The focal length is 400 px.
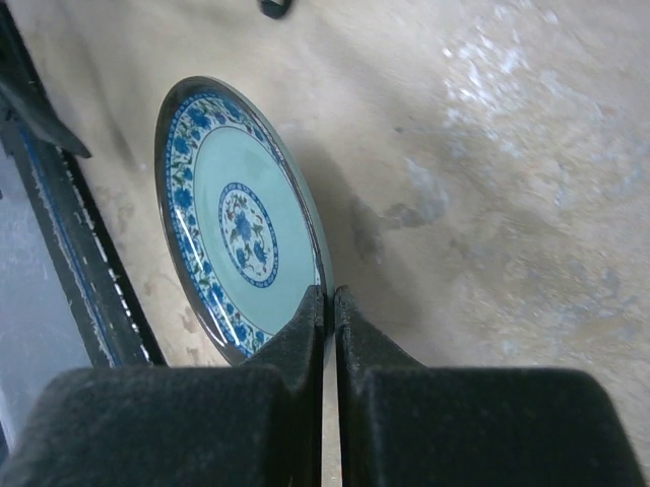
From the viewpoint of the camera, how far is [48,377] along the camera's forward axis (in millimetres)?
531

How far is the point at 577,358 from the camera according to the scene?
0.157m

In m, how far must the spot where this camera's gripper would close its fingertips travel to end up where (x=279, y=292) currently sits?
0.048

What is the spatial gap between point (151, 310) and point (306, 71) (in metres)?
0.255

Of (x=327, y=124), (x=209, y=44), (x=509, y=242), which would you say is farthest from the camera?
(x=209, y=44)

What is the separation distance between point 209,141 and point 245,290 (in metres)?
0.080

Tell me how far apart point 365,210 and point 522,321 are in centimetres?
9.1

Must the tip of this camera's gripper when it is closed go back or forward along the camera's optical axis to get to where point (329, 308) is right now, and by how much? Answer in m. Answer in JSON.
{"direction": "back", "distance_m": 0.022}

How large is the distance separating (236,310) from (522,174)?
0.536ft

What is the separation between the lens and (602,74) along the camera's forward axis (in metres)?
0.141

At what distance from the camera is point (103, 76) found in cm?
36.0

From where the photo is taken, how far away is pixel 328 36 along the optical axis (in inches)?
8.21

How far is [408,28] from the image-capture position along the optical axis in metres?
0.182

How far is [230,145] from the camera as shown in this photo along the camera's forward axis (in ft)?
0.602

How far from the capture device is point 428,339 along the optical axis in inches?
7.70

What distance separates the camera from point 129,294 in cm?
38.2

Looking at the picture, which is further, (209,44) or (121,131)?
(121,131)

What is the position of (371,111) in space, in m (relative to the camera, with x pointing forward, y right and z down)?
(0.199, 0.020, -0.069)

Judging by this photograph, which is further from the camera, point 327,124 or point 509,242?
point 327,124

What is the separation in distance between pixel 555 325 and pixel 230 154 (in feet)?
0.524

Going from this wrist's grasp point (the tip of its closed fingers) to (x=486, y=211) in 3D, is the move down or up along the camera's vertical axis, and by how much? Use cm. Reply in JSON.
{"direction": "up", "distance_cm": 3.2}

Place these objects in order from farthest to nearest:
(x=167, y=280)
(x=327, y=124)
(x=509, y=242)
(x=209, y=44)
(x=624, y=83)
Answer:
(x=167, y=280)
(x=209, y=44)
(x=327, y=124)
(x=509, y=242)
(x=624, y=83)

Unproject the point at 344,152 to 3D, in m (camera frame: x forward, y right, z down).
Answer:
(0.212, 0.007, -0.051)

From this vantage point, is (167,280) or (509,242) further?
(167,280)

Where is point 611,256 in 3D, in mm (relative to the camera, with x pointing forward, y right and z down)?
(146, 104, 3)

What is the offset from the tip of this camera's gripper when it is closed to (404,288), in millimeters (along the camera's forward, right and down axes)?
(51, 38, 4)

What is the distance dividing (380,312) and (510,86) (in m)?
0.121
